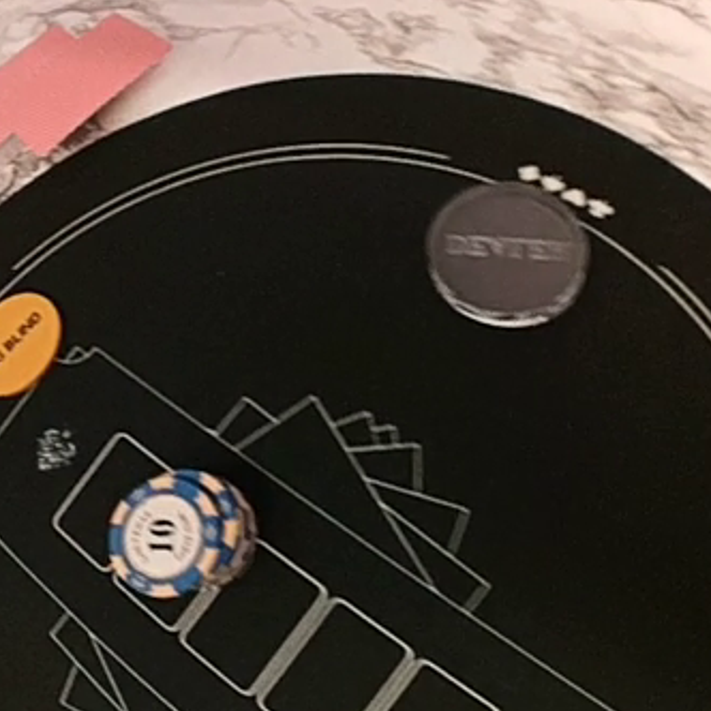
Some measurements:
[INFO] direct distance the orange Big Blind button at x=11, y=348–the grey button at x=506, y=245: 0.210 metres.
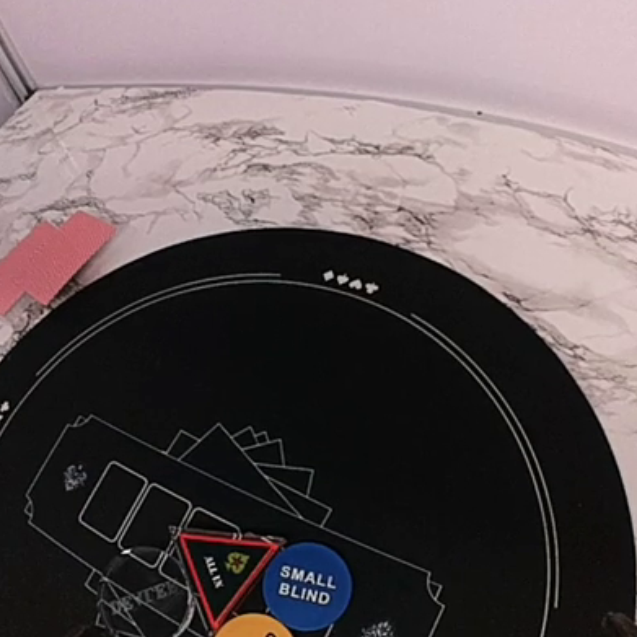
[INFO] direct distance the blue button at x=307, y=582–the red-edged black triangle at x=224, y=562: 0.049 metres.
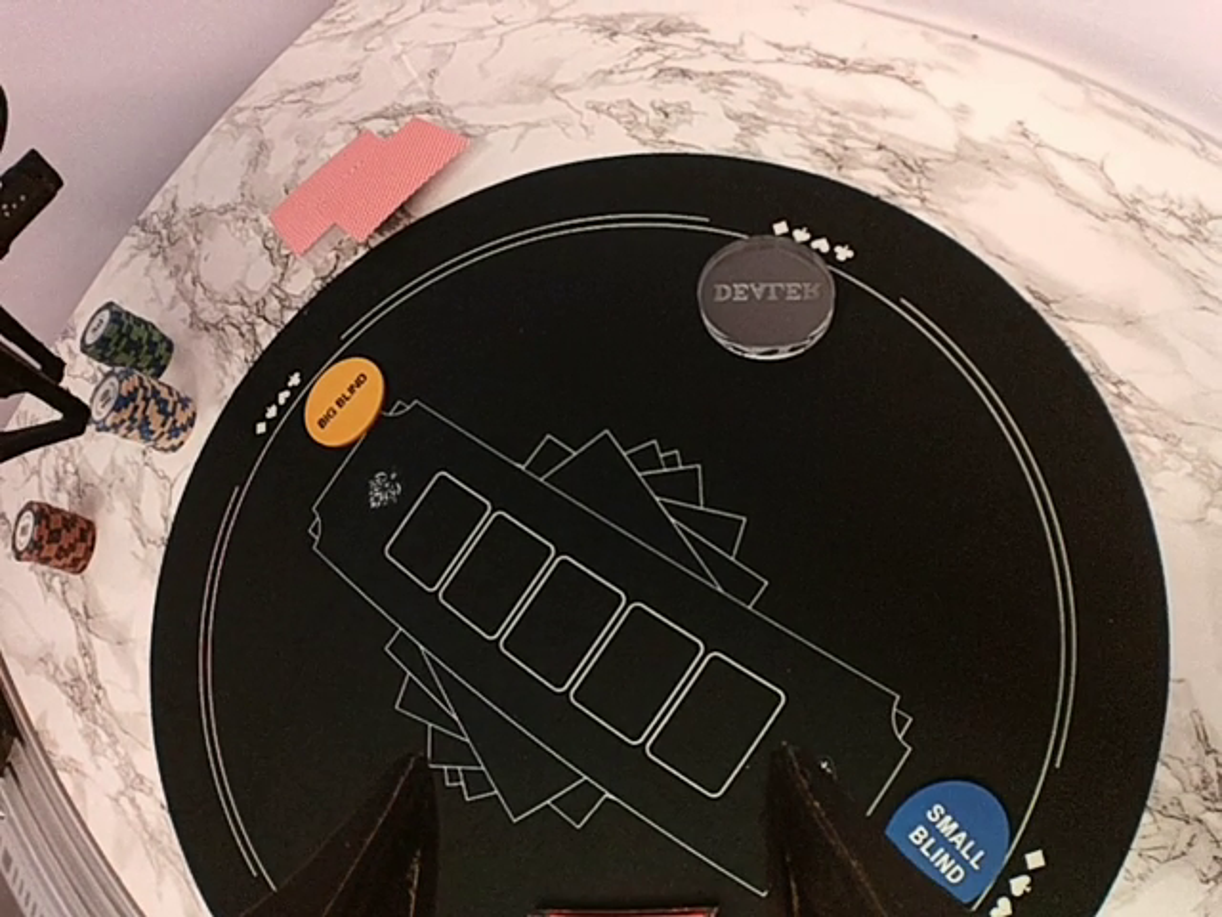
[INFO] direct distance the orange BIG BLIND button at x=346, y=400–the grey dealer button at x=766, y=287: 0.209 metres.
